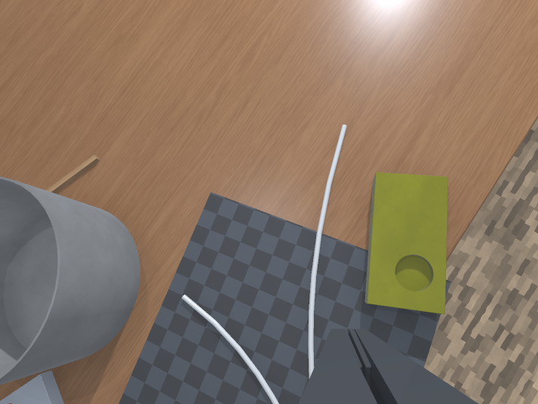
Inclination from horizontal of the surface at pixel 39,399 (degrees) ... 0
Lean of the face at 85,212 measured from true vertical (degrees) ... 1
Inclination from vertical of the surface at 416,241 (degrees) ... 90
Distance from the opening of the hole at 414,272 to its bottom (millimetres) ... 10
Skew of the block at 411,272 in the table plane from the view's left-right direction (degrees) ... 83
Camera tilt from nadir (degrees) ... 17
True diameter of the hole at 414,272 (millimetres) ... 40
